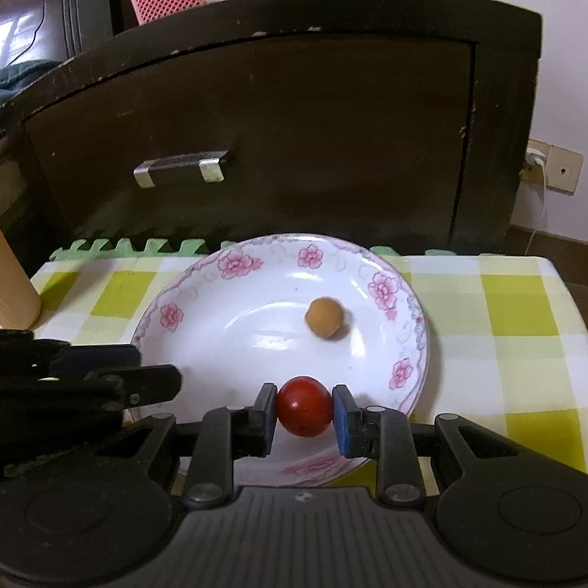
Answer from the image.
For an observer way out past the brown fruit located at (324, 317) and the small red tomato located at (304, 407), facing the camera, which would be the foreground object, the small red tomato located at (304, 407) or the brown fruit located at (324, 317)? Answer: The brown fruit
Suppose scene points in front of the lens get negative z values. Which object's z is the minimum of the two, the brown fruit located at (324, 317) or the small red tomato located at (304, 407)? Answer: The brown fruit
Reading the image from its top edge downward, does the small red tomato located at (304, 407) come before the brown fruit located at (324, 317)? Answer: No
